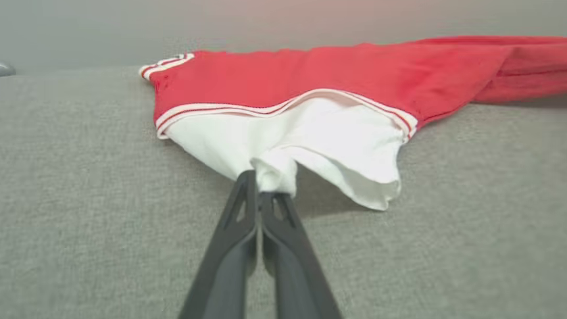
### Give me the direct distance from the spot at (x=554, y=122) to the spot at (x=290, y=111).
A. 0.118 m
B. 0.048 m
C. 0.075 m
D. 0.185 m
D. 0.185 m

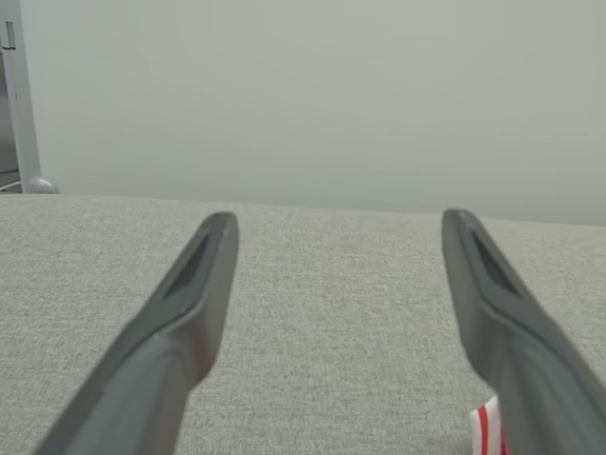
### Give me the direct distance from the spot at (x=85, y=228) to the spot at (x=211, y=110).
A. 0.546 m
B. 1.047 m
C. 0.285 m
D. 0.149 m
C. 0.285 m

